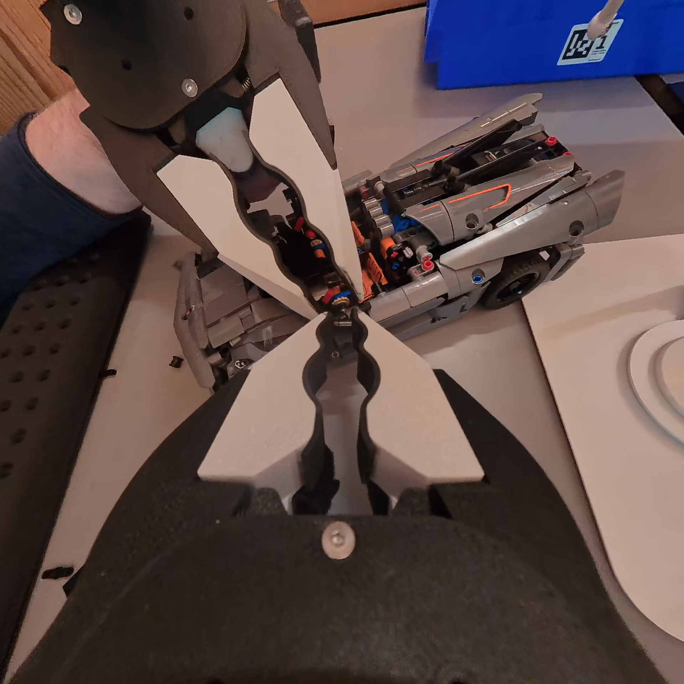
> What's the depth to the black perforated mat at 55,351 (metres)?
I'd say 0.224 m.
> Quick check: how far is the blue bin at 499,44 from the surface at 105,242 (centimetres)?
It comes to 42.8 cm.
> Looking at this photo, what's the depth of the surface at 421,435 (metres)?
Close to 0.073 m.
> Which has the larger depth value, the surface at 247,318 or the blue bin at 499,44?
The blue bin at 499,44.
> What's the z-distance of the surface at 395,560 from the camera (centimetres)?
The depth is 4.7 cm.
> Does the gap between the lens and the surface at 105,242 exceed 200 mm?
yep
